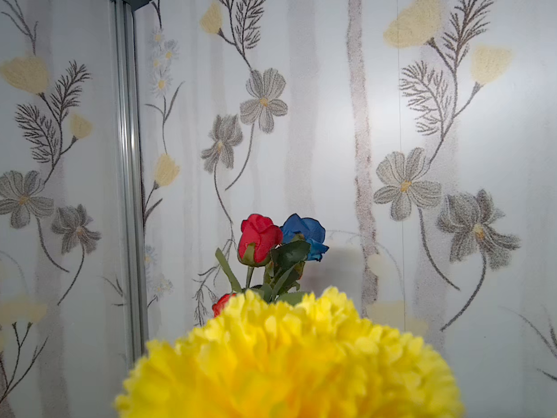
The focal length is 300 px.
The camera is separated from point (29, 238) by 22.1 inches.
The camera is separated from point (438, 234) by 17.3 inches.
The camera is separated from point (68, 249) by 24.2 inches.
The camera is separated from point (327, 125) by 20.4 inches.
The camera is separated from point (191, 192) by 26.1 inches.
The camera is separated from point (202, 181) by 25.6 inches.
